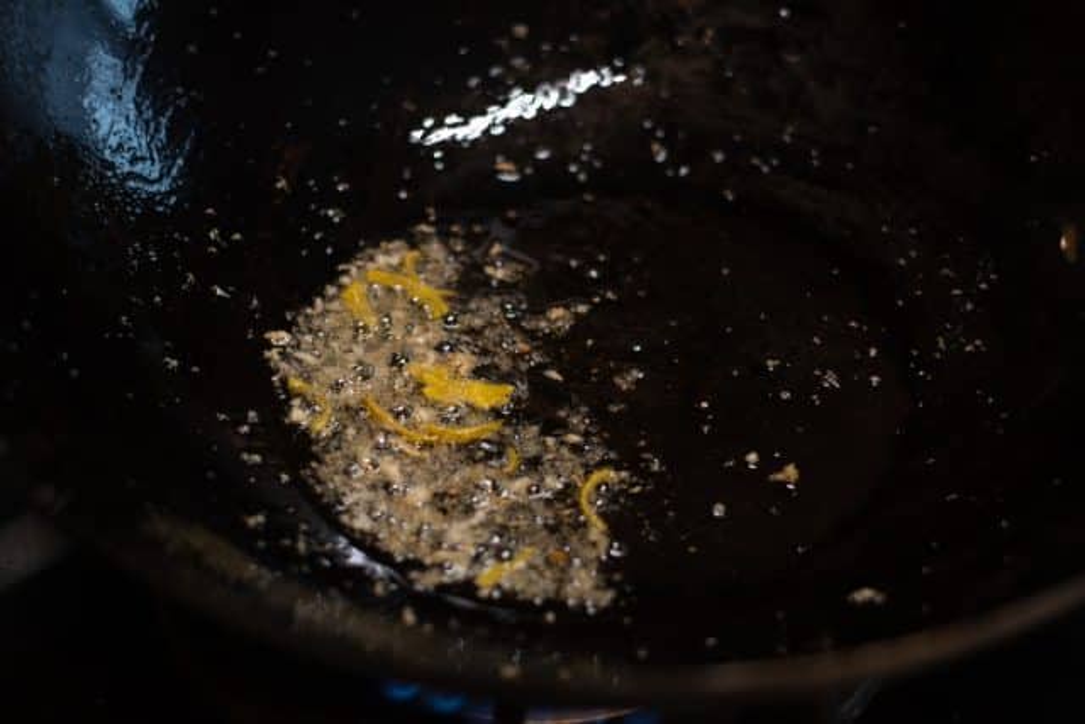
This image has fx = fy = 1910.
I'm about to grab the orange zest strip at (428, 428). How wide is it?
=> 0.4 cm
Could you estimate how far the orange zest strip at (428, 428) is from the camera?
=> 44.4 cm
